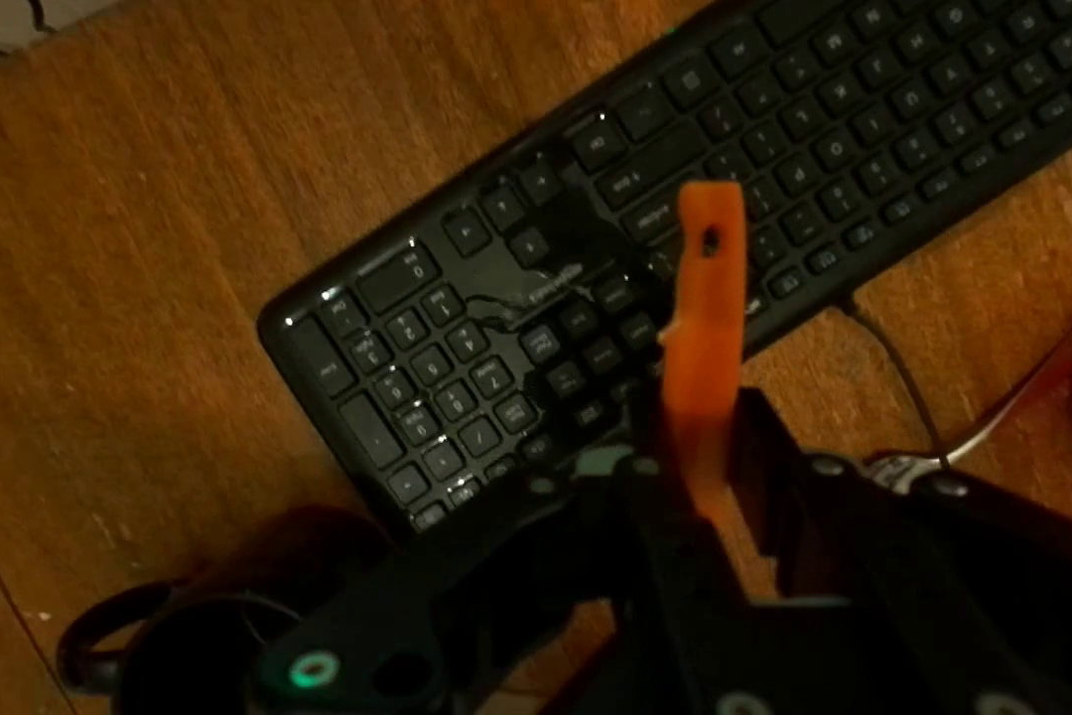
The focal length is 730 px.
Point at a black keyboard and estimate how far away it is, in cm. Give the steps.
Position in the image: (462, 349)
Edges: (645, 51), (816, 312)
Span in the image = √((816 − 645)² + (312 − 51)²) = 312 px
True span ≈ 13.6 cm
Depth = focal length × true span ÷ span in the image = 730 × 13.6 ÷ 312 = 31.8 cm
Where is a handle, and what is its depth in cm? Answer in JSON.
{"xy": [87, 666], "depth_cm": 26.8}
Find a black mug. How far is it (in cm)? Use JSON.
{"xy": [210, 658], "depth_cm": 30.5}
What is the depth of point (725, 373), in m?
0.15
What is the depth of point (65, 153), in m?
0.32
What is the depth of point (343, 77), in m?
0.32
